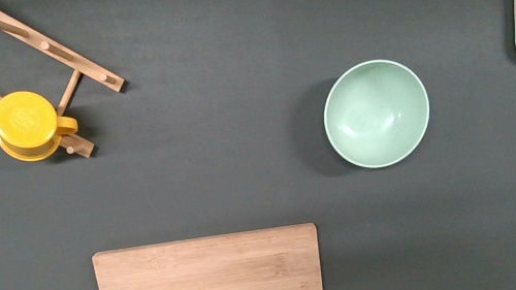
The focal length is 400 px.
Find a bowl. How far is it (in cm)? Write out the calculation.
Location: (377, 105)
Edge pixels: (376, 60), (376, 167)
Size in the image = 167 − 60 = 107 px
True size ≈ 13.9 cm
Distance = focal length × true size / size in the image = 400 × 13.9 / 107 = 52.0 cm
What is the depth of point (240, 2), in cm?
53.3
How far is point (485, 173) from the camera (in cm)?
58.0
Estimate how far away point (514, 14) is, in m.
0.54
